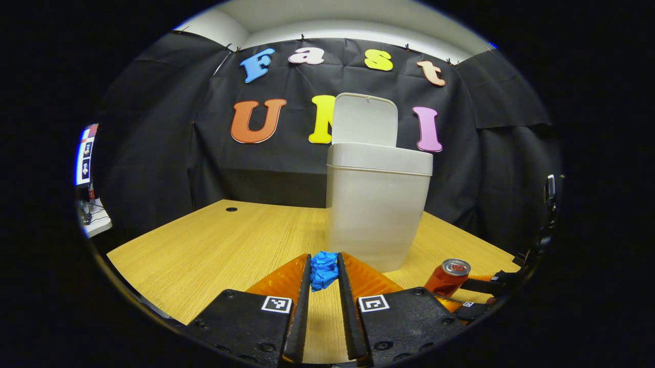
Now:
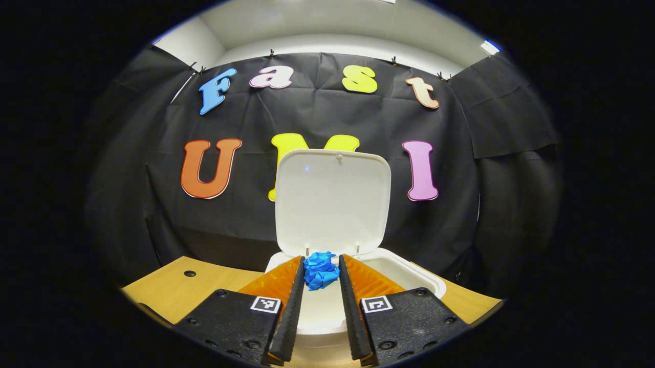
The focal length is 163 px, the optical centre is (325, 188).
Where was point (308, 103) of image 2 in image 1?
[338, 75]
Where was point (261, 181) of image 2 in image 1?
[303, 128]
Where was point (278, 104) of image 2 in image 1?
[315, 75]
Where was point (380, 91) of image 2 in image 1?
[395, 70]
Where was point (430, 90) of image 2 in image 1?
[437, 71]
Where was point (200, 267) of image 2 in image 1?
[241, 202]
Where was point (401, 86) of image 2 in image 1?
[413, 66]
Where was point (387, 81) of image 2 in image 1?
[401, 62]
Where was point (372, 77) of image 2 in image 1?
[389, 59]
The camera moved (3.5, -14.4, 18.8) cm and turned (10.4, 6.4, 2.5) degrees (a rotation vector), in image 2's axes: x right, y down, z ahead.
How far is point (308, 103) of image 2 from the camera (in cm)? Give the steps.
Same point in image 1: (338, 75)
Lens distortion: too large to triangulate
Depth by eye ~ 60.5 cm
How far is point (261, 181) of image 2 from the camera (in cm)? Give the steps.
Same point in image 1: (303, 128)
Lens distortion: too large to triangulate
Depth by eye ~ 55.3 cm
